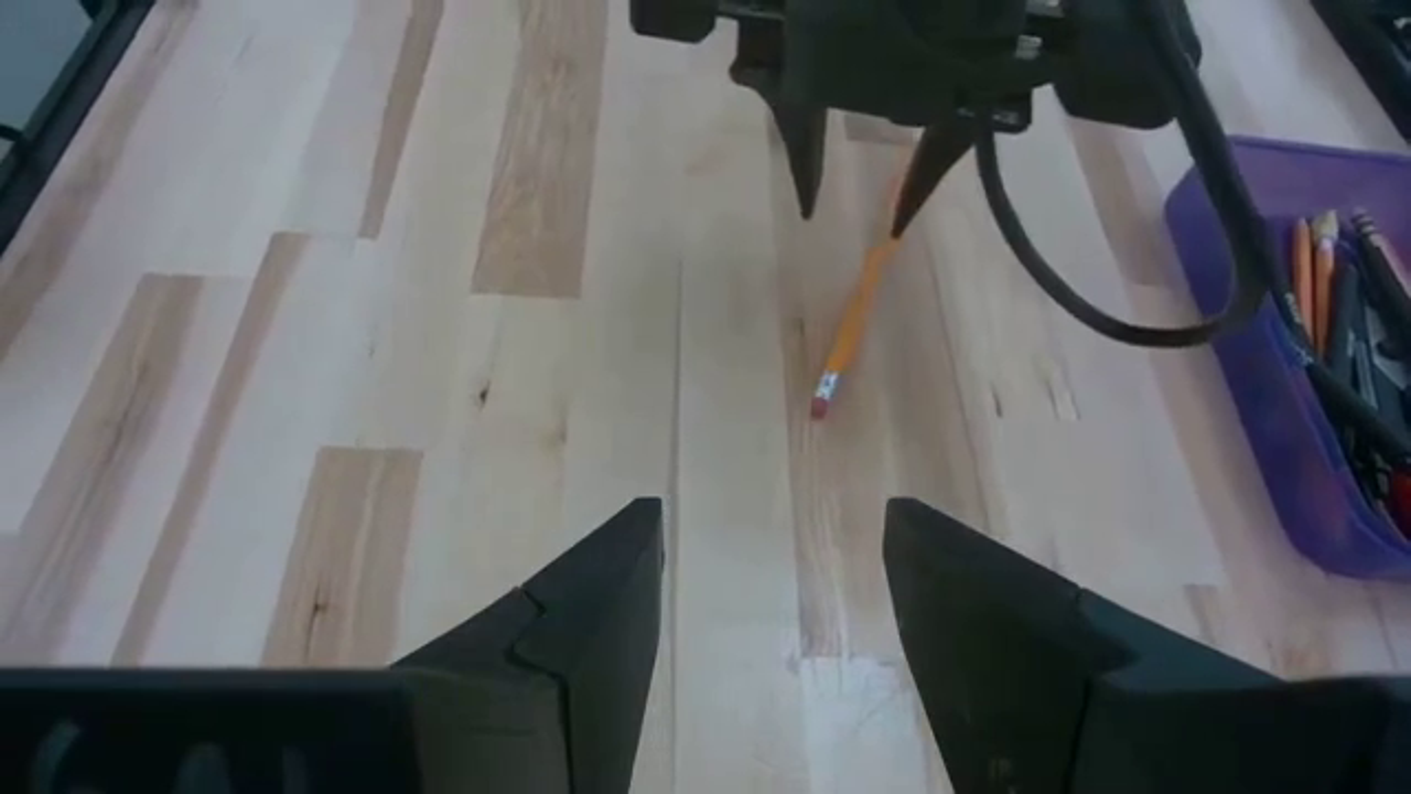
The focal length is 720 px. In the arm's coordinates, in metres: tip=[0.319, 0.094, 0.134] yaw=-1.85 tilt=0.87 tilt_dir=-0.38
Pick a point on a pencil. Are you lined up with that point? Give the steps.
Pencil: pixel (1326, 228)
Spot straight below the gripper: (686, 676)
Gap right in the image ≈ 0.332 m
Gap up in the image ≈ 0.225 m
Image right, in the arm's axes = (cos(yaw), sin(yaw)) = (cos(-1.85), sin(-1.85)) = (-0.276, -0.961)
Image up, in the arm's axes = (-sin(yaw), cos(yaw)) = (0.961, -0.276)
Move = gap right × image right + gap up × image up = 0.332 × (-0.276, -0.961) + 0.225 × (0.961, -0.276) = (0.125, -0.381) m
Goal = tip + move = (0.319, 0.094) + (0.125, -0.381) = (0.444, -0.287) m
Distance to move = √(0.125² + (-0.381)²) = 0.401 m
Lined up (within 0.02 m)? 0.401 ≥ 0.02, so no
